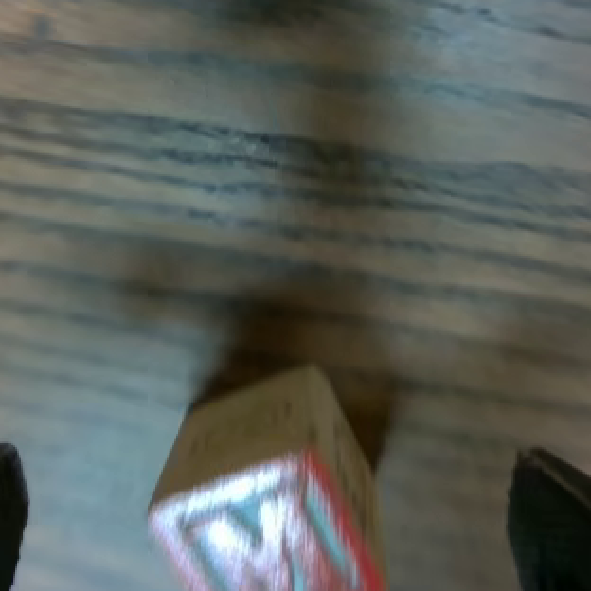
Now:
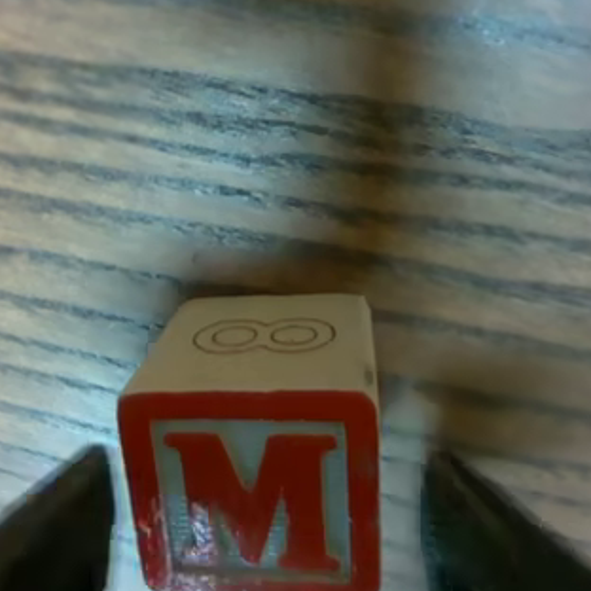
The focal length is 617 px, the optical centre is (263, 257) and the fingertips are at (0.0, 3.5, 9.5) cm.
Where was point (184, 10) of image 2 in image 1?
[160, 68]
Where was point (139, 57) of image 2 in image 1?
[123, 105]
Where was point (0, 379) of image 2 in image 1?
[1, 378]
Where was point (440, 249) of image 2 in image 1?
[370, 259]
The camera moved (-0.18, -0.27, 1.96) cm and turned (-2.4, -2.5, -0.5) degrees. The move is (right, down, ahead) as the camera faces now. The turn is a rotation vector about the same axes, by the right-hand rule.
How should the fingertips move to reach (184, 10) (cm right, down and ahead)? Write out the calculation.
Match in image 1: (160, 68)
Lens distortion: small
Corrected for the turn = (160, 68) rotated by (2.4, 2.5, 0.5) degrees = (188, 40)
Disparity in y = 40 - 10 = 30 px
Pixels from centre = 40 - 257 = -217 px
Depth = (focal length * move down - pixels from centre * move ahead) / disparity = (617 * (-0.27) - (-217) * 1.96) / 30 = (-166.59 - (-425.32)) / 30 = 258.73 / 30 = 8.6 cm
Right of the camera = (x - centre x) * depth / focal length = (184 - 263) * 8.6 / 617 = -1.1 cm
Down from the camera = (y - centre y) * depth / focal length = (10 - 257) * 8.6 / 617 = -3.4 cm
Offset = (right, down, depth) - fingertips = (-1.1, -3.4, 8.6) - (0.0, 3.5, 9.5) = (-1.1, -6.9, -0.9) cm
Is that point where the fingertips would close? no
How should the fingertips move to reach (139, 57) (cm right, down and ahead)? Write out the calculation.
Match in image 1: (123, 105)
Lens distortion: small
Corrected for the turn = (123, 105) rotated by (2.4, 2.5, 0.5) degrees = (151, 78)
Disparity in y = 78 - 57 = 21 px
Pixels from centre = 78 - 257 = -179 px
Depth = (focal length * move down - pixels from centre * move ahead) / disparity = (617 * (-0.27) - (-179) * 1.96) / 21 = (-166.59 - (-350.84)) / 21 = 184.25 / 21 = 8.8 cm
Right of the camera = (x - centre x) * depth / focal length = (139 - 263) * 8.8 / 617 = -1.8 cm
Down from the camera = (y - centre y) * depth / focal length = (57 - 257) * 8.8 / 617 = -2.9 cm
Offset = (right, down, depth) - fingertips = (-1.8, -2.9, 8.8) - (0.0, 3.5, 9.5) = (-1.8, -6.4, -0.7) cm
Is that point where the fingertips would close? no
